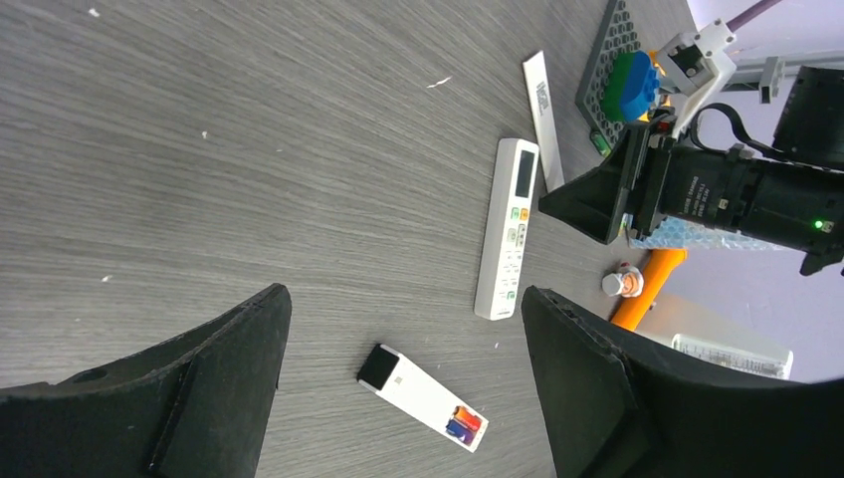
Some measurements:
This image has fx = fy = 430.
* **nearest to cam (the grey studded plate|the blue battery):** The blue battery
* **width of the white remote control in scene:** 3.6 centimetres
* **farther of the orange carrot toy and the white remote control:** The orange carrot toy
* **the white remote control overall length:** 14.8 centimetres
